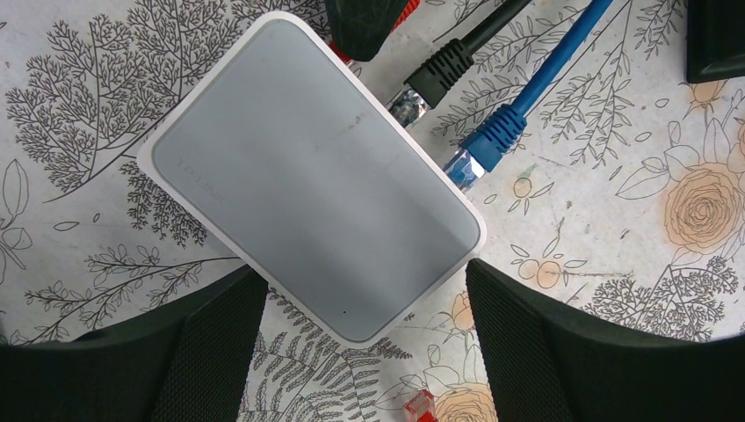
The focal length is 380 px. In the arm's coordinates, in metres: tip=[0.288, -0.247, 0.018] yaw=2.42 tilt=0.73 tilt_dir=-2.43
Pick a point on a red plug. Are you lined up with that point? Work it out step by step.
Red plug: at (340, 53)
Going straight down, the gripper lands at: (368, 262)
Error right in the image: about -0.011 m
Error up in the image: about 0.075 m
Image right, in the arm's axes = (cos(yaw), sin(yaw)) = (cos(2.42), sin(2.42)) = (-0.751, 0.661)
Image up, in the arm's axes = (-sin(yaw), cos(yaw)) = (-0.661, -0.751)
Move = error right * image right + error up * image up = -0.011 * (-0.751, 0.661) + 0.075 * (-0.661, -0.751) = (-0.041, -0.064) m
Target = tip + move = (0.288, -0.247) + (-0.041, -0.064) = (0.247, -0.311) m
Distance to move = sqrt((-0.041)^2 + (-0.064)^2) = 0.076 m
Lined up (within 0.02 m)? 0.076 >= 0.02, so no
